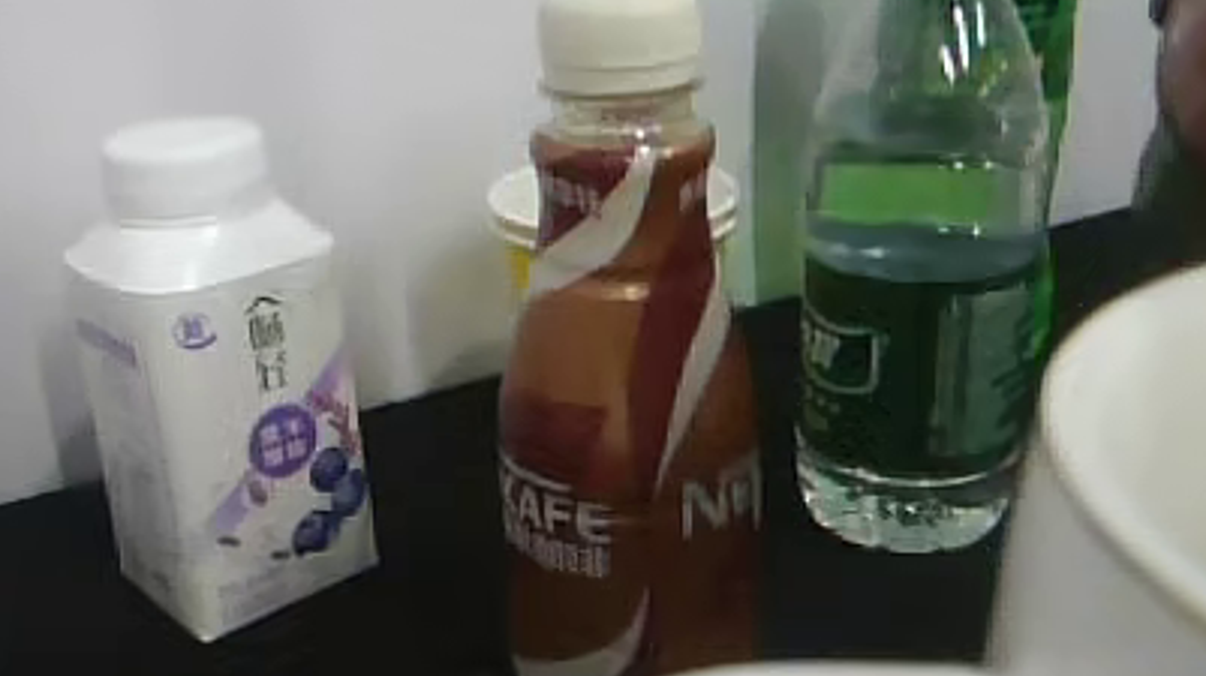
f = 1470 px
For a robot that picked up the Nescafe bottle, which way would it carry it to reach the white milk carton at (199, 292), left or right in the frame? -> Left.
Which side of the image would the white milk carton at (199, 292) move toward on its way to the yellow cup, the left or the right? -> Right.
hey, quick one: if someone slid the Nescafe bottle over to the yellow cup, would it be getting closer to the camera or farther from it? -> Farther.
